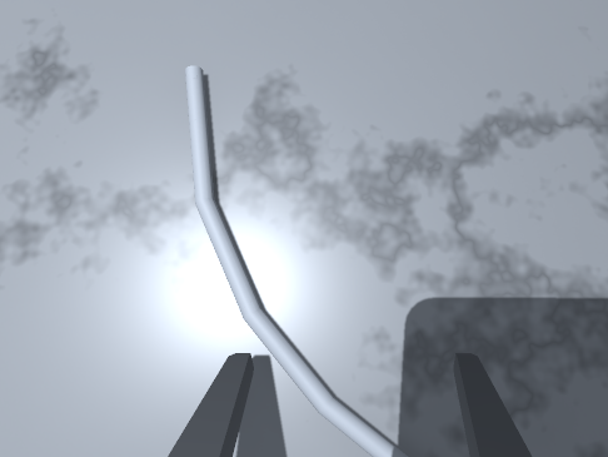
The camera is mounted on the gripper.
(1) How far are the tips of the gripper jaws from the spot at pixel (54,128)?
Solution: 11.8cm
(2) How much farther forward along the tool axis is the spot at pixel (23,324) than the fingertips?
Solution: 1.1cm
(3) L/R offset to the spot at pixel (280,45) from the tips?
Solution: 2.6cm to the left
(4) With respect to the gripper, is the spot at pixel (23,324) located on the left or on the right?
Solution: left
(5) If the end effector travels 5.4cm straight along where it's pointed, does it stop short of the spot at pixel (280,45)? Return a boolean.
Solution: true
